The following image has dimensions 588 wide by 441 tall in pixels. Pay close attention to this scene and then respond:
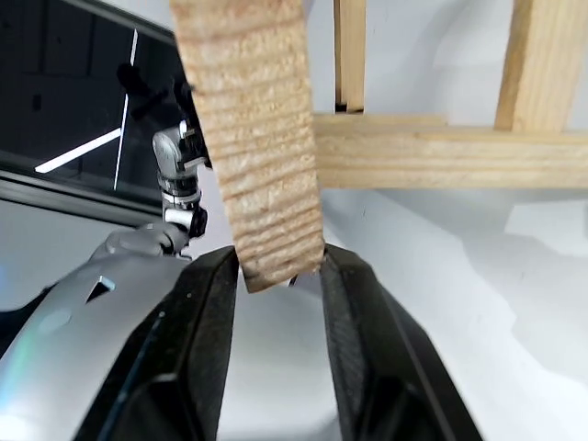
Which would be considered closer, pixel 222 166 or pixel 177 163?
pixel 222 166

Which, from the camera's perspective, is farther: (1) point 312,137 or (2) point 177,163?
(2) point 177,163

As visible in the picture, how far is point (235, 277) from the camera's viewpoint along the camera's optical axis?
94 millimetres

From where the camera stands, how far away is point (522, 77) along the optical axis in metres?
0.098

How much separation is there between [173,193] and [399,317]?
445mm

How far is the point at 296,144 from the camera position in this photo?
3.16 inches

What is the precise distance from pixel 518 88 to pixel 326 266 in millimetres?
95

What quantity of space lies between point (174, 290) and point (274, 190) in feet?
0.127

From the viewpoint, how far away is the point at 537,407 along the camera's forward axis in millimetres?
170

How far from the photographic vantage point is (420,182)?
0.364 ft

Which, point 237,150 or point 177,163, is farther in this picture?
point 177,163

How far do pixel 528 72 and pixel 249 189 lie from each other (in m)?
0.107

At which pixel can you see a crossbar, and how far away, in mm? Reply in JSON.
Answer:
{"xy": [442, 152], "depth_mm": 107}

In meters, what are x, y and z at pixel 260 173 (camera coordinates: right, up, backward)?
(-0.008, 0.018, -0.080)

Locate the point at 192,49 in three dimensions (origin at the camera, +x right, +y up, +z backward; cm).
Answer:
(-2.3, 4.5, -6.7)

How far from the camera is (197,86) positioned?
7.0cm

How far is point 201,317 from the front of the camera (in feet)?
0.204

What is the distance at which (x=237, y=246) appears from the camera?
3.38 inches
